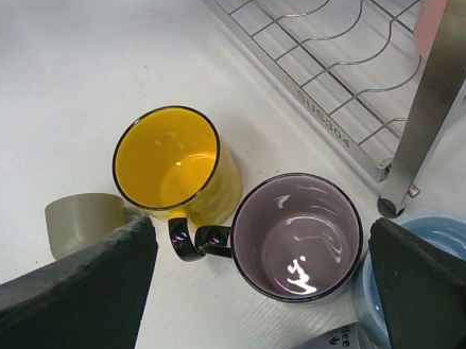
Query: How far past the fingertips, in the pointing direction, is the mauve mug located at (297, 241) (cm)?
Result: 10.1 cm
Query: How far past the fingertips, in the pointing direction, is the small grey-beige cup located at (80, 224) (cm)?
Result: 10.7 cm
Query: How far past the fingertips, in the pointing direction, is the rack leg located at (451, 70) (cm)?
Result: 6.2 cm
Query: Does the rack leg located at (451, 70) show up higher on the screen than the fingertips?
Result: yes
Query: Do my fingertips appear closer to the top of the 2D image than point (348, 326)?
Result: yes
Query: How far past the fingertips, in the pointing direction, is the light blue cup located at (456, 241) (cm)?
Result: 5.8 cm
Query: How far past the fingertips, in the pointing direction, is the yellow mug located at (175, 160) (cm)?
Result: 18.5 cm
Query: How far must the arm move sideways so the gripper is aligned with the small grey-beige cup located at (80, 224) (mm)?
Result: left 155 mm
